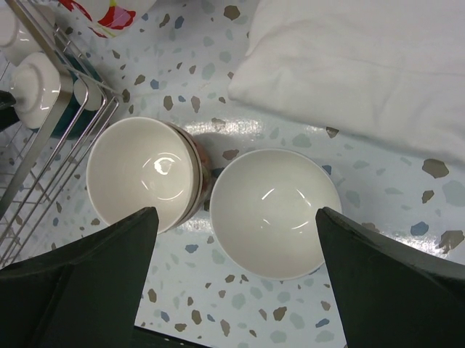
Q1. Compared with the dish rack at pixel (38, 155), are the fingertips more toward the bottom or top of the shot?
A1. bottom

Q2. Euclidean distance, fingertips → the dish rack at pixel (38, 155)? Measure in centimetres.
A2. 26.5

